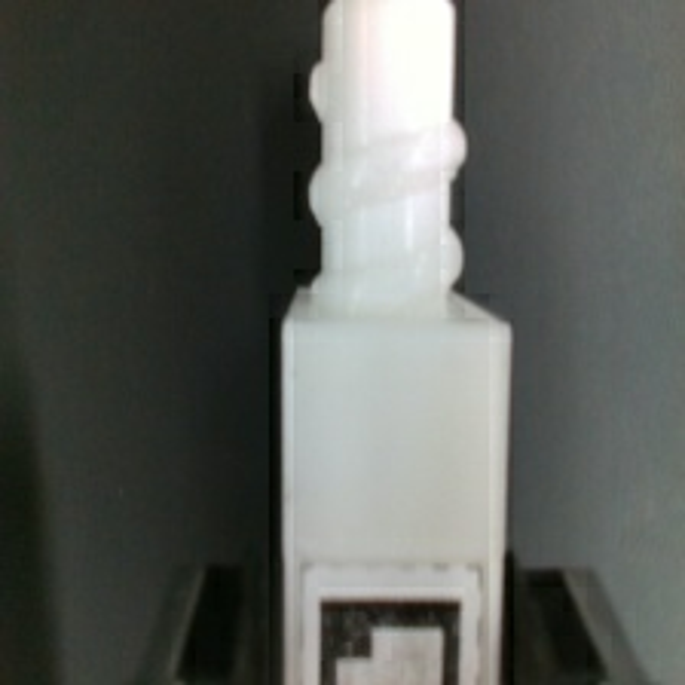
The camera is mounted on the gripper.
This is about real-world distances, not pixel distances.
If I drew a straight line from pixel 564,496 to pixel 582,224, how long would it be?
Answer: 1.3 inches
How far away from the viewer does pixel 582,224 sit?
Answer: 4.0 inches
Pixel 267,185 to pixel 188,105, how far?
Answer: 0.7 inches
